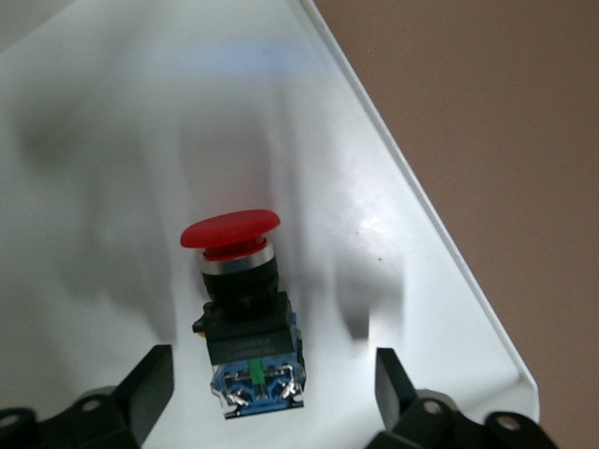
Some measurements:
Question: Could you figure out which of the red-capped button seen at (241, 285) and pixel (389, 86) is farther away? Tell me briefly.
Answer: That's pixel (389, 86).

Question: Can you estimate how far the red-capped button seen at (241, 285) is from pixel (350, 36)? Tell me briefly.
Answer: 0.118 m

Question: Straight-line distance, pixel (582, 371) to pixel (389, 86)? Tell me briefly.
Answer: ~0.180 m

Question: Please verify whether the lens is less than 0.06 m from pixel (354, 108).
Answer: No.

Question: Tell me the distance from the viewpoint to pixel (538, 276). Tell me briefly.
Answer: About 0.181 m from the camera.

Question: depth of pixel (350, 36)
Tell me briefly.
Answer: Maybe 0.160 m.

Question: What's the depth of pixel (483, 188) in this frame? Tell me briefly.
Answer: I'd say 0.173 m.

